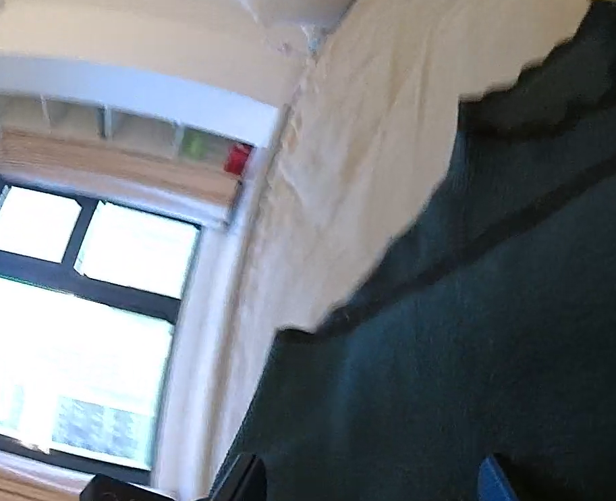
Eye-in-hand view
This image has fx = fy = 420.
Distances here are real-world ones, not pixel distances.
Question: Measure the straight-line distance from pixel [110, 234] to pixel [166, 464].
Answer: Looks like 4.4 feet.

Question: How much more depth does pixel [110, 234] have than pixel [166, 464]?
Answer: Around 1.5 feet, I think.

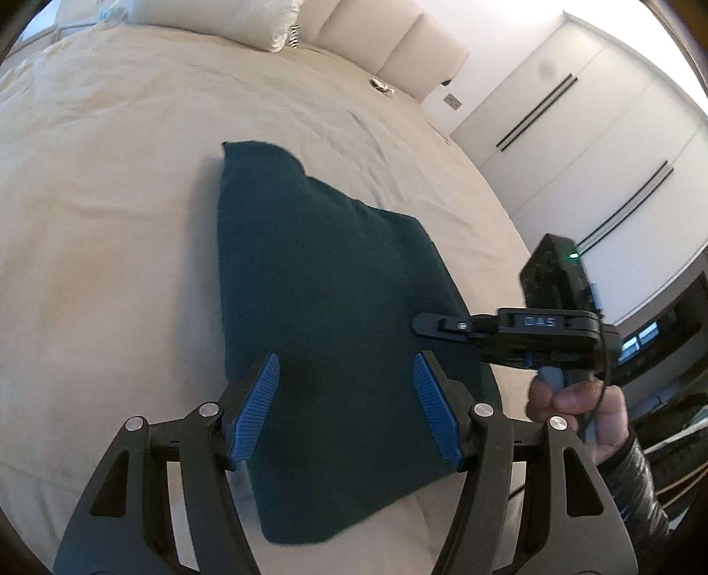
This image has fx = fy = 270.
Question: Measure the straight-line distance from pixel [298, 481] to pixel [161, 235].
Answer: Looks like 0.6 feet.

Question: How much more depth does pixel [499, 134] have than pixel [306, 400]?
Answer: Around 5.6 feet, I think.

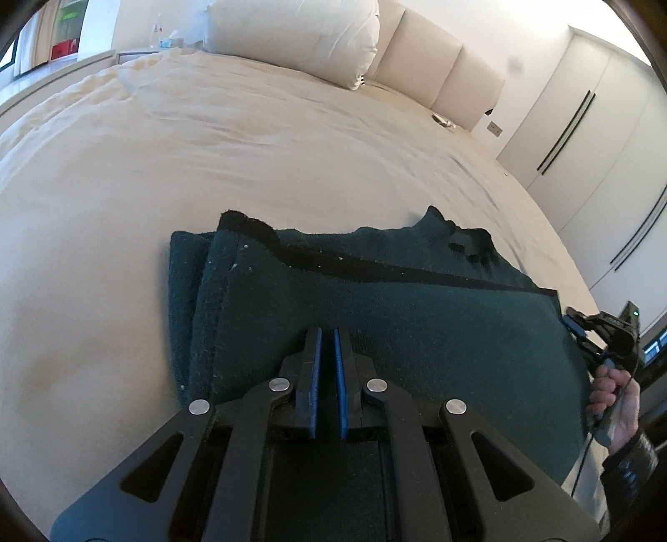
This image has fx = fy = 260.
Question: Measure the straight-line distance from pixel [274, 253] to pixel [336, 478].
Answer: Looks like 0.4 feet.

Question: How much more depth does pixel [292, 135] have than pixel [336, 478]?
Answer: Around 0.5 feet, I think.

